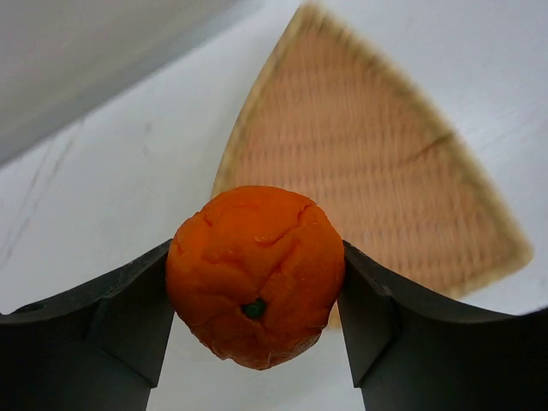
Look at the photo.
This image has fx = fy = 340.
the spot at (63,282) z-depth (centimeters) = 31
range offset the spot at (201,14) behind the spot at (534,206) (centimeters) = 5
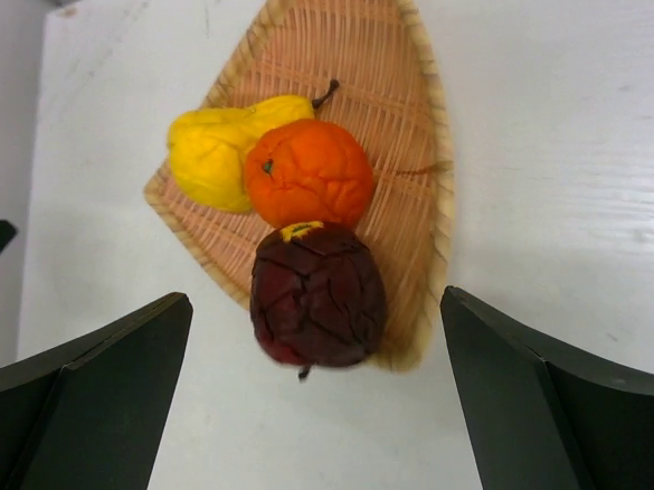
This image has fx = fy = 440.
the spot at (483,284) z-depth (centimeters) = 23
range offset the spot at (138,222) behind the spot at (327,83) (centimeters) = 13
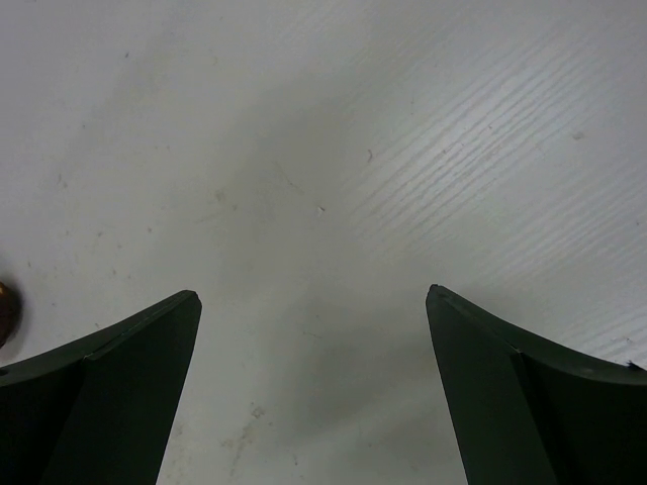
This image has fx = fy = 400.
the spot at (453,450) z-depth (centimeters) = 19
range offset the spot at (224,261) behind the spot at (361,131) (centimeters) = 4
